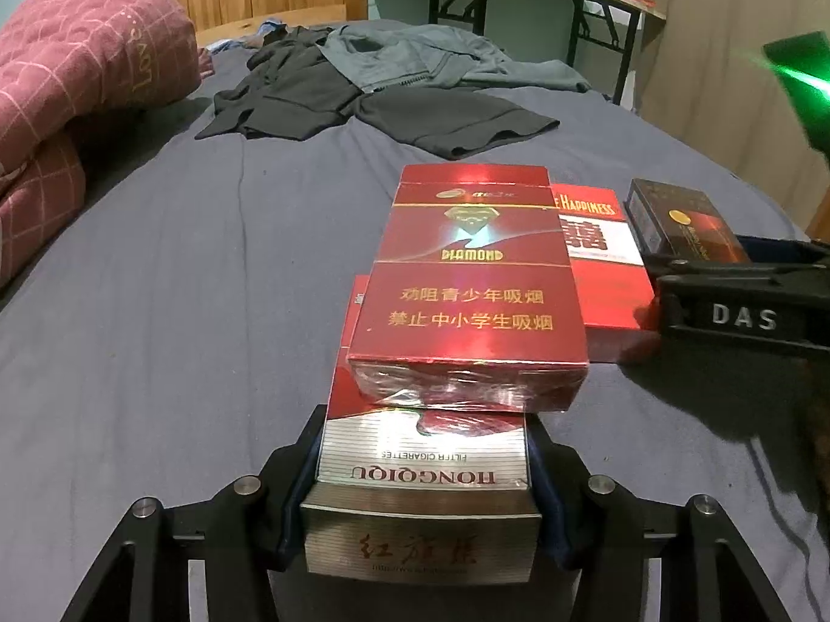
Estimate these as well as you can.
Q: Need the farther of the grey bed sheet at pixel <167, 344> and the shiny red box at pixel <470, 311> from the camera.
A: the grey bed sheet
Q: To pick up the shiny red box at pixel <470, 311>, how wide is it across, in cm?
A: 5.6 cm
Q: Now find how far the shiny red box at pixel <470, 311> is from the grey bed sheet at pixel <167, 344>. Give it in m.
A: 0.147 m
